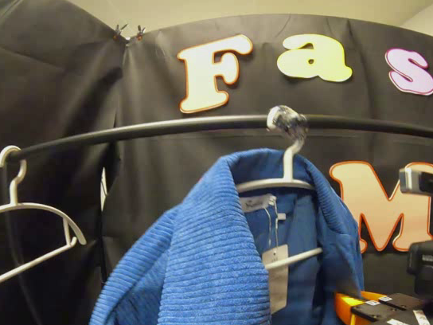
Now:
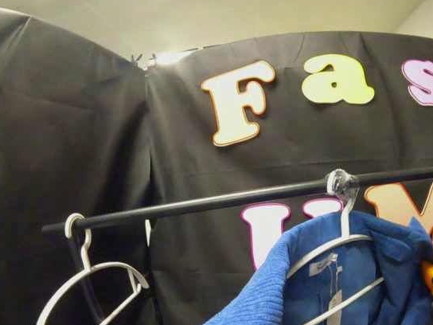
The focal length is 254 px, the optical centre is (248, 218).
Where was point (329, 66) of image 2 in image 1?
[309, 44]
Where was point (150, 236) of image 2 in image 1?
[105, 200]
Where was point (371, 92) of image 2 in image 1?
[348, 71]
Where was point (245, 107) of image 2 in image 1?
[217, 77]
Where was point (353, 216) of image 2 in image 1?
[297, 160]
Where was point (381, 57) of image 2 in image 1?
[365, 43]
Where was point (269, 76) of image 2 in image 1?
[246, 49]
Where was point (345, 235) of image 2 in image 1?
[287, 177]
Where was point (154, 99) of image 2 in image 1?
[129, 66]
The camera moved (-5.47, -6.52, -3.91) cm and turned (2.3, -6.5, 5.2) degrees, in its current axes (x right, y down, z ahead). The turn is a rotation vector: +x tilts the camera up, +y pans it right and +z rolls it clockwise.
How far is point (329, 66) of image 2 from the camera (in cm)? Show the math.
Match in image 1: (309, 44)
Lens distortion: too large to triangulate
Depth: about 67.9 cm
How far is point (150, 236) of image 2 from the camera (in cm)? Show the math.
Match in image 1: (105, 200)
Lens distortion: too large to triangulate
Depth: about 85.2 cm
